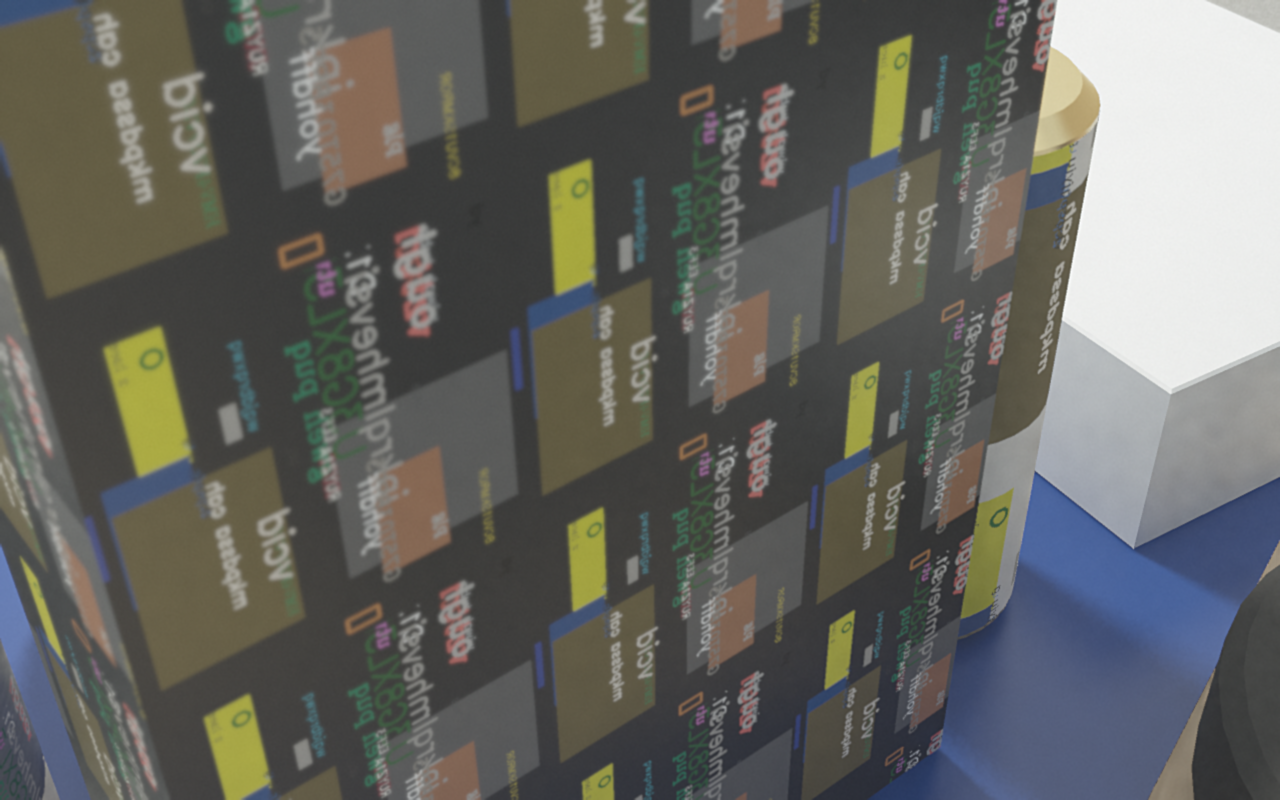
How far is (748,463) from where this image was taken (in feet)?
0.789

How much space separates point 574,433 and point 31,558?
0.075 meters

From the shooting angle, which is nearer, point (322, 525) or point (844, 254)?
point (322, 525)

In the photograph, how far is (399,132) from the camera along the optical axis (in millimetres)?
169

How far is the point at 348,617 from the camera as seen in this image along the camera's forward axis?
0.200m

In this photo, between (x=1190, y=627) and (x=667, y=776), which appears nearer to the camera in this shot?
(x=667, y=776)

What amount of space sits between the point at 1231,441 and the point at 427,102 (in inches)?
10.90

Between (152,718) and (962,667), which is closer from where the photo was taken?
(152,718)

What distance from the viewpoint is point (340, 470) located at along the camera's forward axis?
187 millimetres

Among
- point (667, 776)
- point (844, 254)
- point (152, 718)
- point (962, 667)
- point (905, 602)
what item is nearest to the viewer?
point (152, 718)

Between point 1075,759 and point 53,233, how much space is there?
0.257 meters

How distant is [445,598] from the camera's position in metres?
0.210

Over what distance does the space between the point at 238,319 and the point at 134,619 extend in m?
0.038

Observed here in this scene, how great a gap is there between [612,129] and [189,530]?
69 mm

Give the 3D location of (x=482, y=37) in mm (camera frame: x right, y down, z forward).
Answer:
(-17, -40, 170)

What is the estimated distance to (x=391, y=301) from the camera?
18.0 centimetres

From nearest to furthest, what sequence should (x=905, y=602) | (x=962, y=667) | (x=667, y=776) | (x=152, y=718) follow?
(x=152, y=718), (x=667, y=776), (x=905, y=602), (x=962, y=667)

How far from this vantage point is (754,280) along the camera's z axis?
0.722 ft

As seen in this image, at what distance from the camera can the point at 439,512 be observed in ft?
0.662

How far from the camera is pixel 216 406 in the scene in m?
0.171

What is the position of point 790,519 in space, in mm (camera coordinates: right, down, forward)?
(25, 20, 256)

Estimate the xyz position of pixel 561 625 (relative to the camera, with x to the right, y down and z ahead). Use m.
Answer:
(-0.012, 0.033, 0.230)

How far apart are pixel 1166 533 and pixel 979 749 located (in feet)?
0.297
